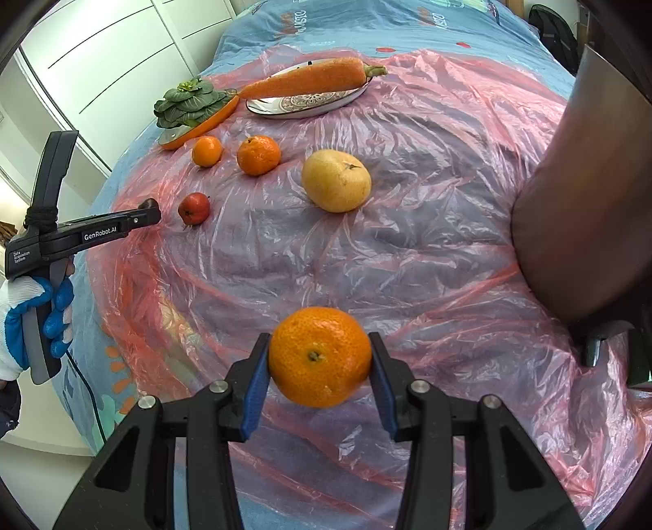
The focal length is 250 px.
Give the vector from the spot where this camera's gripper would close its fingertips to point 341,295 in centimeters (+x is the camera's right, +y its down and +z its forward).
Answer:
(1.3, -2.2, 3.0)

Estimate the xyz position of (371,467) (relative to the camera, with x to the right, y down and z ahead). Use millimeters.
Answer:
(29, 109, 108)

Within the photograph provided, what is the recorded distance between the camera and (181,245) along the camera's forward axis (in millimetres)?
218

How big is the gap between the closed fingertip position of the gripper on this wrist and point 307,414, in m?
0.05

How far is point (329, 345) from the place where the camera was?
96 mm

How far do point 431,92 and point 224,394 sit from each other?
0.35 m

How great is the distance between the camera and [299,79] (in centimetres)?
25.9

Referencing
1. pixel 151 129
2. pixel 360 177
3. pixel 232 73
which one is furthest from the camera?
pixel 151 129

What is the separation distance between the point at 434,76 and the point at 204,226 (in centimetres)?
36.8

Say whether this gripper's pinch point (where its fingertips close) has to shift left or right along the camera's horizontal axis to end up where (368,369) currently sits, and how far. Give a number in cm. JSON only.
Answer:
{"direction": "right", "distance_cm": 2.0}

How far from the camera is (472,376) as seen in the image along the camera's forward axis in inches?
4.54

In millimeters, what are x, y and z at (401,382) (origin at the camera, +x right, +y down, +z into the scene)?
(29, 39, 80)

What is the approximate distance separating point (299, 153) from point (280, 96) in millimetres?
148

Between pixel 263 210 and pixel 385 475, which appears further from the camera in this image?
pixel 263 210

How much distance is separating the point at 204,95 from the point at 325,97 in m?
0.21

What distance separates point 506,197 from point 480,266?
7.5 cm

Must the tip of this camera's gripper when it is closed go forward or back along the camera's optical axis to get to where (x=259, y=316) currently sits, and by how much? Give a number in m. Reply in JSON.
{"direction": "forward", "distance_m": 0.037}

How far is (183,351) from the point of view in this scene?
0.17 metres

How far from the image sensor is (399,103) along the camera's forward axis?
22.7cm

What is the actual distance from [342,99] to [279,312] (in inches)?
10.10

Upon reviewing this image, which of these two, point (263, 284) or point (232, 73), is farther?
point (232, 73)

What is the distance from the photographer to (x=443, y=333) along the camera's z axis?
0.13 metres

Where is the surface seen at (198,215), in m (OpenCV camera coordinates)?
(-0.116, -0.055, 0.218)

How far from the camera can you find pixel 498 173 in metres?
0.16

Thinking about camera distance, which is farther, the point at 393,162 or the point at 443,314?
the point at 393,162

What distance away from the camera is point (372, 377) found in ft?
0.33

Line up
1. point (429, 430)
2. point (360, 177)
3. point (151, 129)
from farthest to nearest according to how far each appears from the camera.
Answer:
point (151, 129) > point (360, 177) > point (429, 430)
